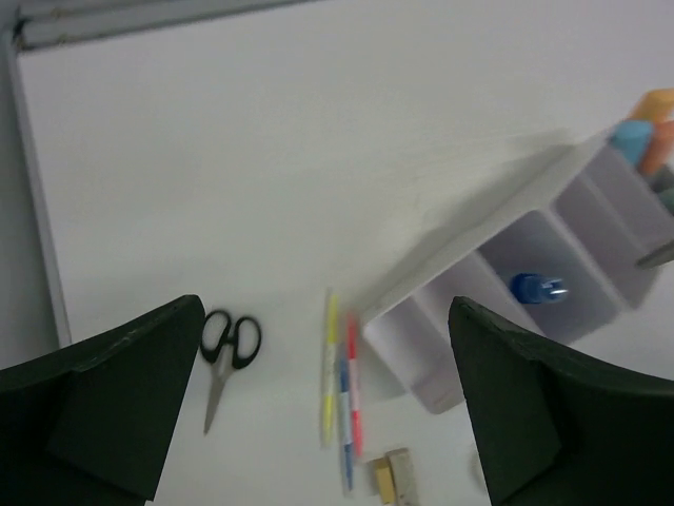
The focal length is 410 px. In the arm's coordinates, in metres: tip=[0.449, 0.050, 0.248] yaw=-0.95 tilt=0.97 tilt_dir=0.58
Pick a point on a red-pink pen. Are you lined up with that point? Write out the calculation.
Red-pink pen: at (352, 322)
Where the gripper would land, going straight down: (322, 297)
Gap right in the image: about 0.028 m
Gap up in the image: about -0.023 m
Image right, in the arm's axes = (cos(yaw), sin(yaw)) = (cos(-0.95), sin(-0.95)) = (0.582, -0.813)
Image up, in the arm's axes = (-sin(yaw), cos(yaw)) = (0.813, 0.582)
Move = gap right * image right + gap up * image up = 0.028 * (0.582, -0.813) + (-0.023) * (0.813, 0.582) = (-0.002, -0.036) m
Target = tip + move = (0.449, 0.050) + (-0.002, -0.036) = (0.447, 0.014) m
Distance to move = sqrt((-0.002)^2 + (-0.036)^2) = 0.036 m
Lined up (within 0.02 m)? 0.036 >= 0.02, so no
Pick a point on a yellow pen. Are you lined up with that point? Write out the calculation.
Yellow pen: at (333, 303)
Where the gripper would land, going straight down: (322, 297)
Gap right in the image: about 0.010 m
Gap up in the image: about -0.005 m
Image right, in the arm's axes = (cos(yaw), sin(yaw)) = (cos(-0.95), sin(-0.95)) = (0.582, -0.813)
Image up, in the arm's axes = (-sin(yaw), cos(yaw)) = (0.813, 0.582)
Move = gap right * image right + gap up * image up = 0.010 * (0.582, -0.813) + (-0.005) * (0.813, 0.582) = (0.002, -0.011) m
Target = tip + move = (0.449, 0.050) + (0.002, -0.011) = (0.451, 0.039) m
Distance to move = sqrt(0.002^2 + (-0.011)^2) = 0.011 m
Lined up (within 0.02 m)? 0.011 < 0.02, so yes
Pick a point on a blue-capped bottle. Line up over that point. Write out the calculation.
Blue-capped bottle: at (530, 287)
Where the gripper would land, going straight down: (322, 297)
Gap right in the image: about 0.144 m
Gap up in the image: about 0.007 m
Image right, in the arm's axes = (cos(yaw), sin(yaw)) = (cos(-0.95), sin(-0.95)) = (0.582, -0.813)
Image up, in the arm's axes = (-sin(yaw), cos(yaw)) = (0.813, 0.582)
Move = gap right * image right + gap up * image up = 0.144 * (0.582, -0.813) + 0.007 * (0.813, 0.582) = (0.089, -0.113) m
Target = tip + move = (0.449, 0.050) + (0.089, -0.113) = (0.538, -0.063) m
Distance to move = sqrt(0.089^2 + (-0.113)^2) = 0.144 m
Lined up before moving (within 0.02 m)? 0.144 >= 0.02, so no
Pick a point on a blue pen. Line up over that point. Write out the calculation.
Blue pen: at (344, 403)
Where the gripper would land, going straight down: (322, 297)
Gap right in the image: about 0.020 m
Gap up in the image: about -0.099 m
Image right, in the arm's axes = (cos(yaw), sin(yaw)) = (cos(-0.95), sin(-0.95)) = (0.582, -0.813)
Image up, in the arm's axes = (-sin(yaw), cos(yaw)) = (0.813, 0.582)
Move = gap right * image right + gap up * image up = 0.020 * (0.582, -0.813) + (-0.099) * (0.813, 0.582) = (-0.069, -0.074) m
Target = tip + move = (0.449, 0.050) + (-0.069, -0.074) = (0.380, -0.024) m
Distance to move = sqrt((-0.069)^2 + (-0.074)^2) = 0.101 m
Lined up before moving (within 0.02 m)? 0.101 >= 0.02, so no
